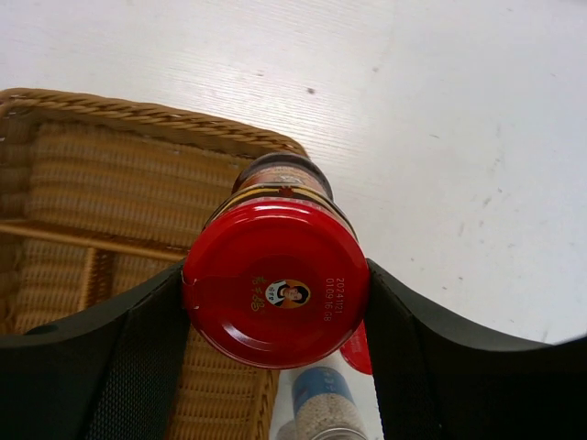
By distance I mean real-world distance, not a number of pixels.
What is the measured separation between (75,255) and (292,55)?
12.16 inches

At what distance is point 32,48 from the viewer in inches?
14.05

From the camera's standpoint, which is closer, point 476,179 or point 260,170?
point 260,170

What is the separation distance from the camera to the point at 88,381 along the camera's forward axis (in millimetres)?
71

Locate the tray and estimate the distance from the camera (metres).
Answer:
[92,183], 0.367 metres

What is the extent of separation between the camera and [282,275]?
0.120 m

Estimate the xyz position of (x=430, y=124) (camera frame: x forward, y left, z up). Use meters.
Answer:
(0.394, -0.151, 0.112)

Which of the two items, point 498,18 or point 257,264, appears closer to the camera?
point 257,264

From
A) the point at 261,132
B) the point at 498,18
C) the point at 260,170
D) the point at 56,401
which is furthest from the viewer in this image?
the point at 498,18

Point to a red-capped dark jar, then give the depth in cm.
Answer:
(275, 284), 12.1 cm

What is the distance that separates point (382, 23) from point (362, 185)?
0.570 feet

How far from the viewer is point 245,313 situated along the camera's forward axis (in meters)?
0.124

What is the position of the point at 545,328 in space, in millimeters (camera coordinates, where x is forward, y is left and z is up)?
(426, -302, -124)

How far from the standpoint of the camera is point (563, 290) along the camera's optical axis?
1.390 ft

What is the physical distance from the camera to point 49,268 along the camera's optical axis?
0.371 meters

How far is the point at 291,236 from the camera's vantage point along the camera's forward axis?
11.5 cm

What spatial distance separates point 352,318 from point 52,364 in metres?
0.091

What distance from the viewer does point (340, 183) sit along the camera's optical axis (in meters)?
0.392

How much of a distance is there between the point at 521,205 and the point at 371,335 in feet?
1.231
